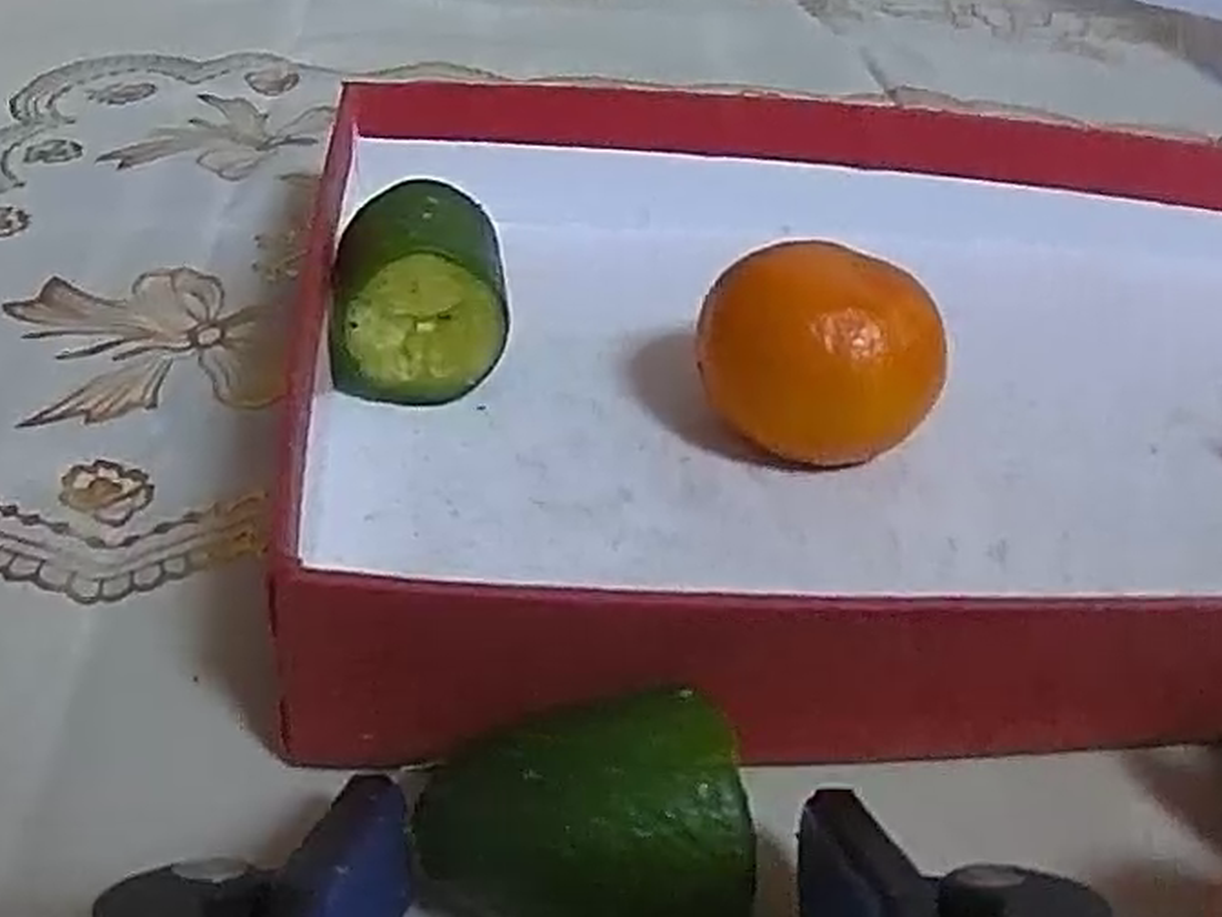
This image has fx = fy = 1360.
- Teleop here, how wide is the orange at (817, 339) so I can set the jaws? Tell me briefly.
- The orange at (817, 339) is approximately 4.4 cm in width.
- What is the depth value of the red box? Use a full sentence.
- The distance from the camera to the red box is 16.6 cm.
- Depth-wise, which is further back, the green fruit at (584, 825) or the orange at (817, 339)? Use a full sentence.
- Between the orange at (817, 339) and the green fruit at (584, 825), the one that lies farther from the camera is the orange.
